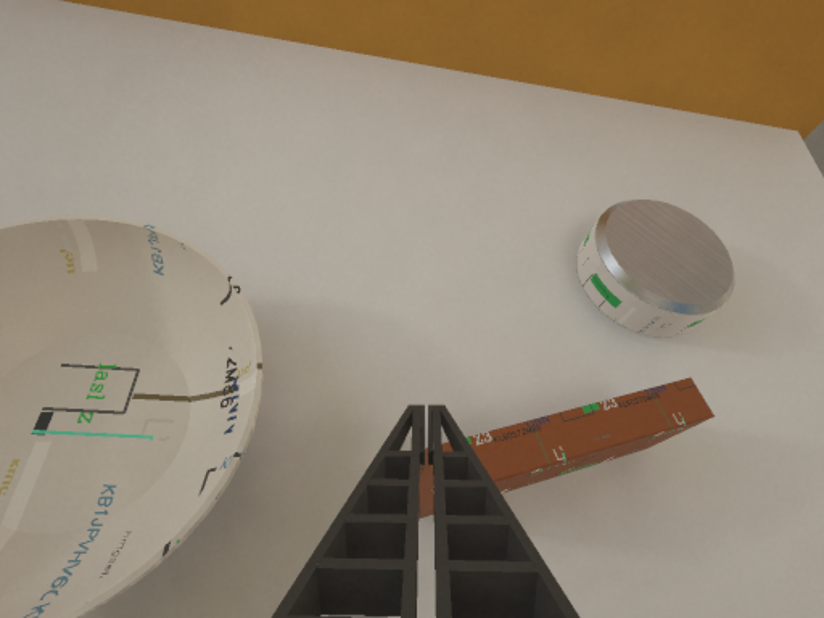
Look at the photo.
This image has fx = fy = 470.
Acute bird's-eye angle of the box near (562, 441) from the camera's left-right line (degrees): 17
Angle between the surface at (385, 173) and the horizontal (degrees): 0
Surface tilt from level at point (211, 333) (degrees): 42
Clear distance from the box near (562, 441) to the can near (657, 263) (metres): 0.052
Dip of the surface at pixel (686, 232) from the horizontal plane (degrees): 0
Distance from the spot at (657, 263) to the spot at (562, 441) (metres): 0.140
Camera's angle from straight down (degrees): 32
